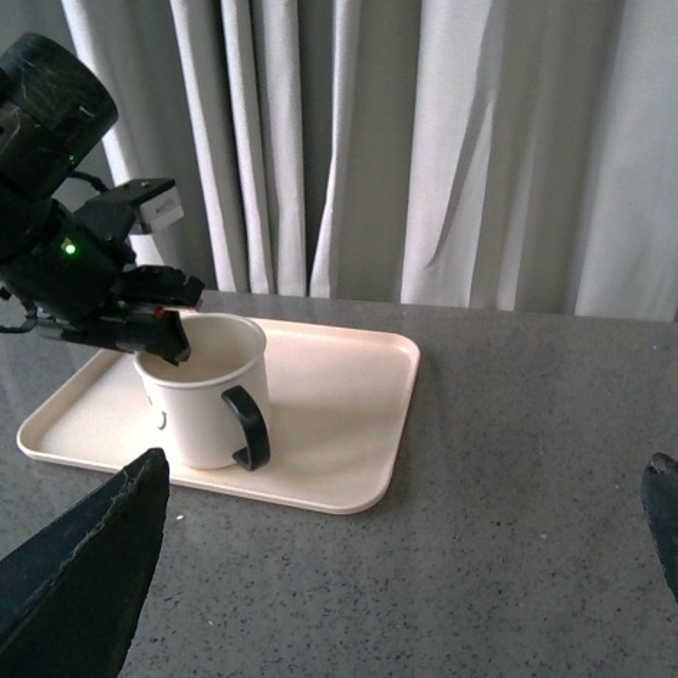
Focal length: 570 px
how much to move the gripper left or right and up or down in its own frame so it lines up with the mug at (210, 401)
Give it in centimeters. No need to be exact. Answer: The gripper should go 11 cm to the left and 16 cm down.
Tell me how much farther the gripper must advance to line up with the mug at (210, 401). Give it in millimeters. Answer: 232 mm or so.
